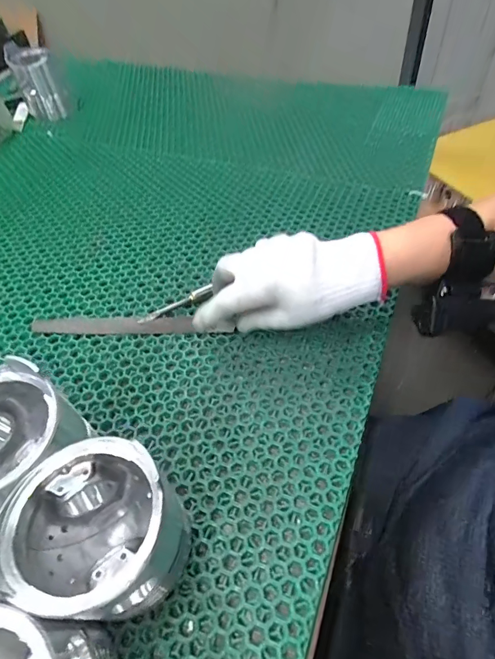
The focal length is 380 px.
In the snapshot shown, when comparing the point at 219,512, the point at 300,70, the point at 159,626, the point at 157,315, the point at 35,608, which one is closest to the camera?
the point at 35,608

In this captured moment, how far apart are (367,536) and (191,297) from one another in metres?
0.325

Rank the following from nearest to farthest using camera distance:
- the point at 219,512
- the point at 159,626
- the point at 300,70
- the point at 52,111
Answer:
the point at 159,626
the point at 219,512
the point at 52,111
the point at 300,70

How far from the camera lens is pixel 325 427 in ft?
1.006

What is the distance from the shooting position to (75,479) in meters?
0.220

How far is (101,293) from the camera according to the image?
421 mm

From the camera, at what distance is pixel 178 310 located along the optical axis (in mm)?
395

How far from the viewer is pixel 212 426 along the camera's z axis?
31.3 centimetres

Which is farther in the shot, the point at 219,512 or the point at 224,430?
the point at 224,430

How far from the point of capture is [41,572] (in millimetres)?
211

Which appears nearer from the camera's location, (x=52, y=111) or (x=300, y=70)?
(x=52, y=111)

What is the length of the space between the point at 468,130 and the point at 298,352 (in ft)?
3.773

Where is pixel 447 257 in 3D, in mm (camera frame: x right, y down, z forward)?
(163, -58, 310)

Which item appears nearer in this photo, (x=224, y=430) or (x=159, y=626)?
(x=159, y=626)

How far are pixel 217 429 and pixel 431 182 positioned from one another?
1.054 metres

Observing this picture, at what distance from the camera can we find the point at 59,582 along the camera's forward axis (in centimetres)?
21.3

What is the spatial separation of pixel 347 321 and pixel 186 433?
0.184 metres

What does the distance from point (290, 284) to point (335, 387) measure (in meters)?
0.097

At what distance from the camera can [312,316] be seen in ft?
1.064

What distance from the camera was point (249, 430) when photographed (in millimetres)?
309

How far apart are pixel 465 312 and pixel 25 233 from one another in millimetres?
504

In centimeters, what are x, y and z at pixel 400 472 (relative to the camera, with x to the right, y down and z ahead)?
(17.4, 16.4, 42.4)

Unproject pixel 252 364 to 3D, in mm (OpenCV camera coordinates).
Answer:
(5, 33, 350)
